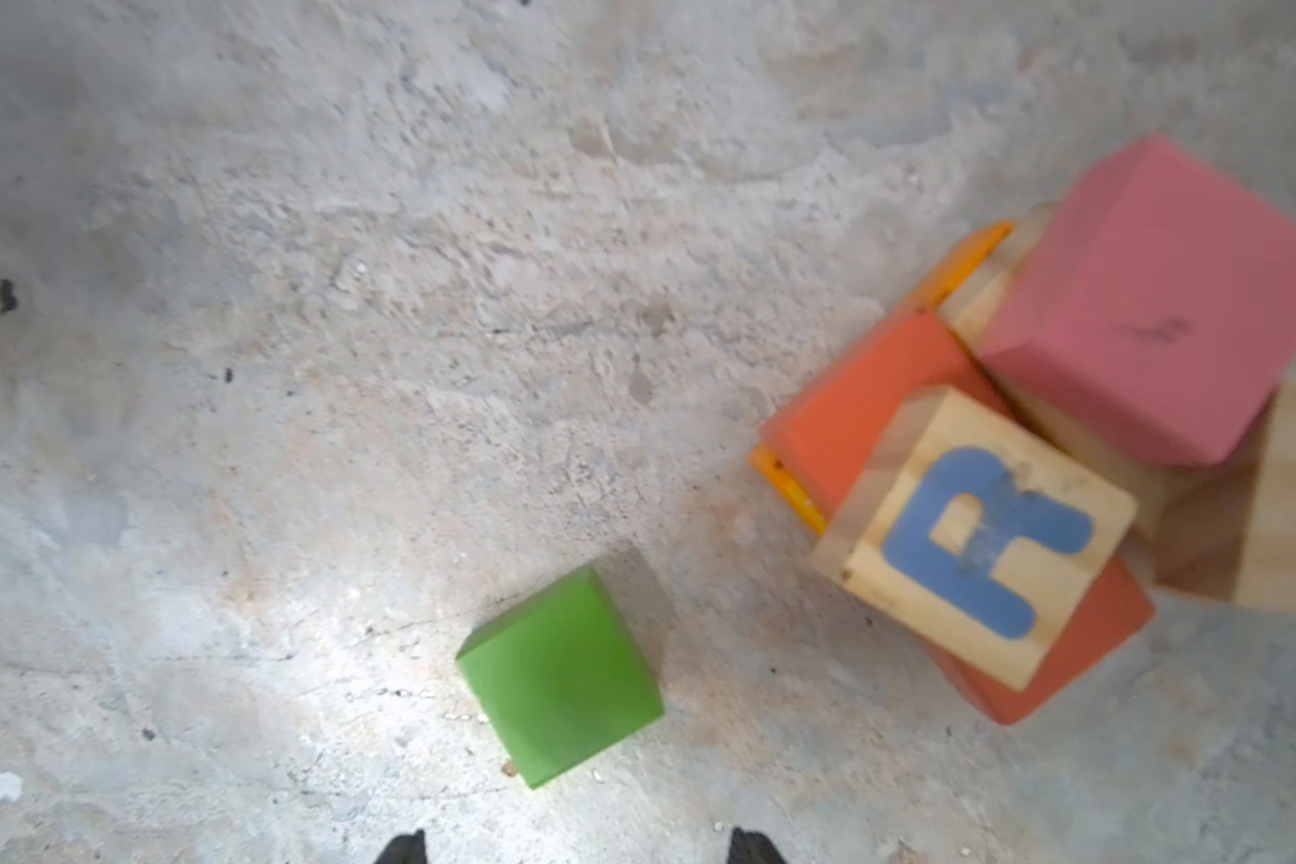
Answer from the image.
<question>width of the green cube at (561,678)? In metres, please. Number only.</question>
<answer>0.032</answer>
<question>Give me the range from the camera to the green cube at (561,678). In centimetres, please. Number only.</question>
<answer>12.8</answer>
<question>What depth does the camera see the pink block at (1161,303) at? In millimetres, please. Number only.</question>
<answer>86</answer>
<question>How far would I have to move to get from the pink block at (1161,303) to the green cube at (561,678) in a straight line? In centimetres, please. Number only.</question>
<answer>10.6</answer>
